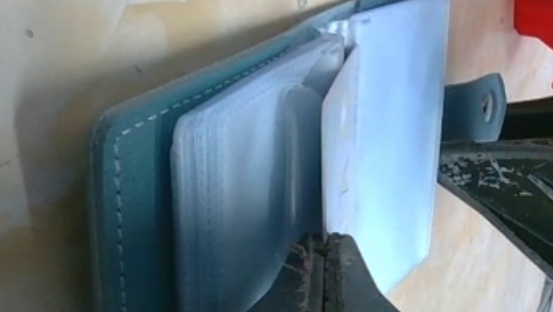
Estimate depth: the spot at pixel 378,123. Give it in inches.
7.4

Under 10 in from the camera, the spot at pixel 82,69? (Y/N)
Y.

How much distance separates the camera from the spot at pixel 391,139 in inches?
7.7

